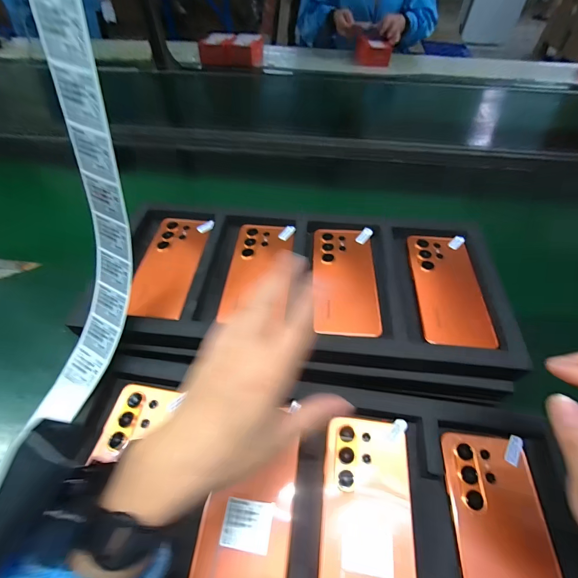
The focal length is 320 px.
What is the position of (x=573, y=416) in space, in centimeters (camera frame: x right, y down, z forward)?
(17.2, 7.8, 19.0)

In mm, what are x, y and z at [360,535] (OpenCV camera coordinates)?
(61, 211, 263)

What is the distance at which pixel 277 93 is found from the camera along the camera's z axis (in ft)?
6.752

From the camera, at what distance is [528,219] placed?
2.632 ft

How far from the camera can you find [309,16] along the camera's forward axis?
1.265 metres

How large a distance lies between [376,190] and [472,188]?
274 mm

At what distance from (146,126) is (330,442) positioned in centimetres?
146.8

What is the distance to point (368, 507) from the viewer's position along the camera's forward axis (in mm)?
274

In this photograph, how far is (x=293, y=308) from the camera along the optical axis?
199 millimetres

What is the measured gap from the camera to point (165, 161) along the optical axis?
4.685 ft

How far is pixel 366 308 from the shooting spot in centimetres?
36.9

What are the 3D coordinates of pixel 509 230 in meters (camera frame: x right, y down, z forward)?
(0.575, -0.150, 0.837)

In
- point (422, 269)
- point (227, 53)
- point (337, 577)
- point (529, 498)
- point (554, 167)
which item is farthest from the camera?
point (227, 53)

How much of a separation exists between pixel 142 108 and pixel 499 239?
1359 millimetres

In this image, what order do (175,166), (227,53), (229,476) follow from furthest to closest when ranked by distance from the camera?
(175,166)
(227,53)
(229,476)

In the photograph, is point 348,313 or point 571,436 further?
point 348,313

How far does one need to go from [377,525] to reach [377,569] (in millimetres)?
30

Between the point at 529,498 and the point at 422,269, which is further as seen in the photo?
the point at 422,269

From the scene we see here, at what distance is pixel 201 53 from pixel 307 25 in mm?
491

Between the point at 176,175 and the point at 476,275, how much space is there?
1.392 metres

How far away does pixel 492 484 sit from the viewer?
288mm

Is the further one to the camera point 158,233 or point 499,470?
point 158,233

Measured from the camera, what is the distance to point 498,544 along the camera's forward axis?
0.854 ft
